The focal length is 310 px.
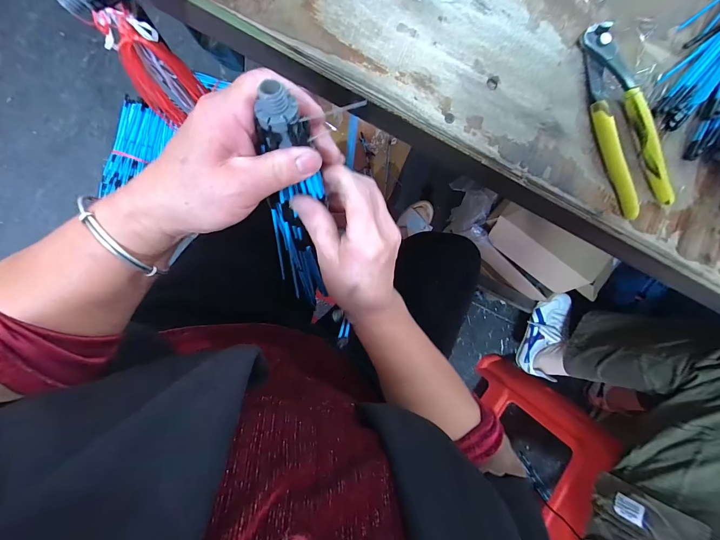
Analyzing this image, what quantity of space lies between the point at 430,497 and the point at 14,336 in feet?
0.790

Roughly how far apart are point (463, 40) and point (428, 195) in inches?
33.39

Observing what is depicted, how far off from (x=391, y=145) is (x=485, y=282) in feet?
1.827

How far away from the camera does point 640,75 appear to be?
29.1 centimetres

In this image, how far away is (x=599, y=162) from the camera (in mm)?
278

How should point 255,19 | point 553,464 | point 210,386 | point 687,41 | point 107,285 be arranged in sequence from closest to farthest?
point 210,386
point 107,285
point 255,19
point 687,41
point 553,464

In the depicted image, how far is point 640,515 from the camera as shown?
465 millimetres

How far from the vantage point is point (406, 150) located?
105.4 centimetres

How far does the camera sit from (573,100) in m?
0.276

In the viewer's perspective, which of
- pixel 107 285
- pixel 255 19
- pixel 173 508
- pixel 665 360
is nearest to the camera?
pixel 173 508

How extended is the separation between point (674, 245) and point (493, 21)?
26.0 cm

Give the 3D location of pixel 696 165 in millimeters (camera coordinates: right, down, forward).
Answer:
(322, -100, 293)

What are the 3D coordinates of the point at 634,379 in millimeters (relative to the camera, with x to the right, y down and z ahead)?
(537, 215, 600)

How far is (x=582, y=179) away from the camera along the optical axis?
272mm

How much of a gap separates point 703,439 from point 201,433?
67.6 cm

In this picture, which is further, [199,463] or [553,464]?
[553,464]

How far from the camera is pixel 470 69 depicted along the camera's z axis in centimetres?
26.1

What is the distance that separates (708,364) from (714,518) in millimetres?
226

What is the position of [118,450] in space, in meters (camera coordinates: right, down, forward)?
(-0.089, 0.067, 0.113)

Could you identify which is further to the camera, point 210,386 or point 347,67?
point 347,67

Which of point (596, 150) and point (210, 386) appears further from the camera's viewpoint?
point (596, 150)

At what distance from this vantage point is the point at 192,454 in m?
0.119

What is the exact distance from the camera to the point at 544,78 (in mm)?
273
